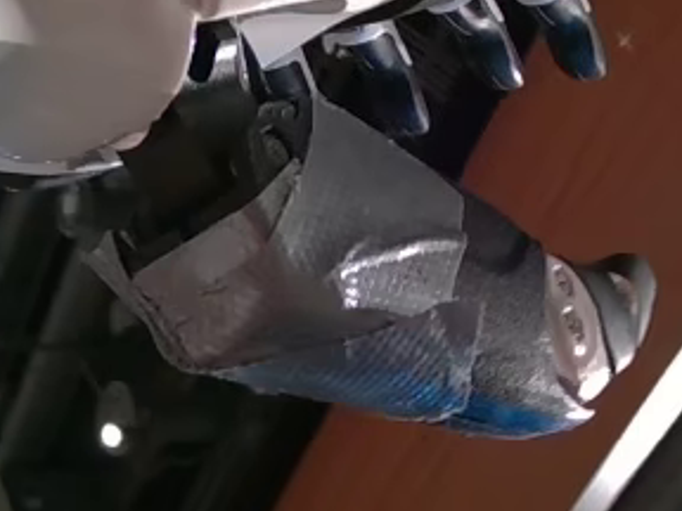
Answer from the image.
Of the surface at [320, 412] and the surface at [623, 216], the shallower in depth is the surface at [623, 216].
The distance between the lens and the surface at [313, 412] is 34.9 inches.
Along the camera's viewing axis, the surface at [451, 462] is 29.3 inches out.
